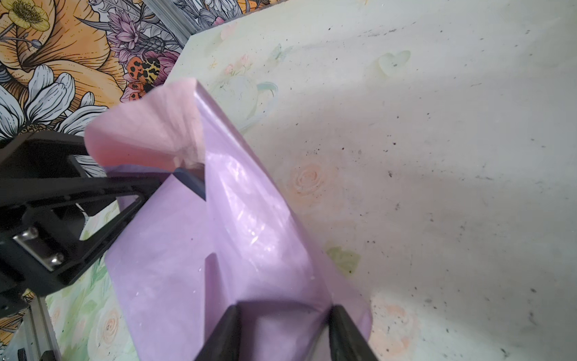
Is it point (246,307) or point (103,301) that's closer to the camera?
point (246,307)
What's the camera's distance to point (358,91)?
about 277 millimeters
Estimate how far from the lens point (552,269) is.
about 145 millimeters
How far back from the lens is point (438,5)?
about 269 millimeters
